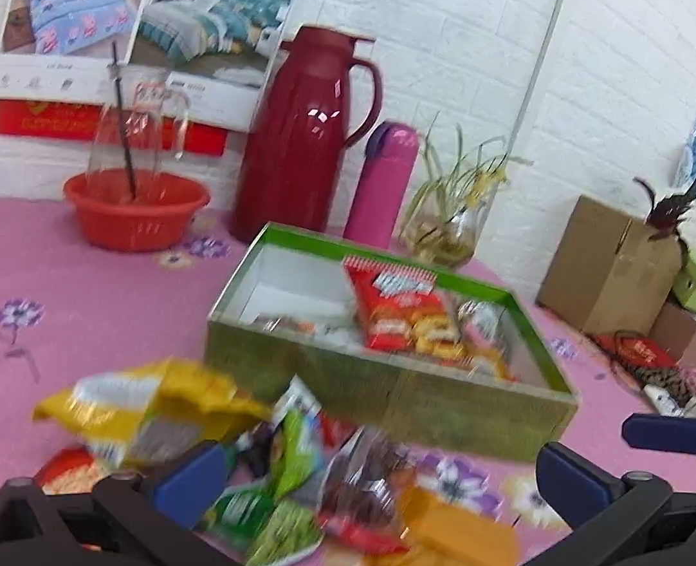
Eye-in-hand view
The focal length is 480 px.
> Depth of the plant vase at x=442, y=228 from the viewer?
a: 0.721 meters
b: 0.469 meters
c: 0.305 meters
a
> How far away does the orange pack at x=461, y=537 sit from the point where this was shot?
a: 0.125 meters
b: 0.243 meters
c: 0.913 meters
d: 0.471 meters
b
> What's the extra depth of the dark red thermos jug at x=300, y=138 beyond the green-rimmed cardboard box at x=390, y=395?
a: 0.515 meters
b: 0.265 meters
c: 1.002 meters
b
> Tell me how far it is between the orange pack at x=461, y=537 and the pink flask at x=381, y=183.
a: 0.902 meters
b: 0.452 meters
b
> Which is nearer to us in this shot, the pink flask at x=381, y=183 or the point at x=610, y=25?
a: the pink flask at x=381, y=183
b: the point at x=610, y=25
a
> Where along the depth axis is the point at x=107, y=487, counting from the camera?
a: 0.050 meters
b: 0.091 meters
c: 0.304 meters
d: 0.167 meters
b
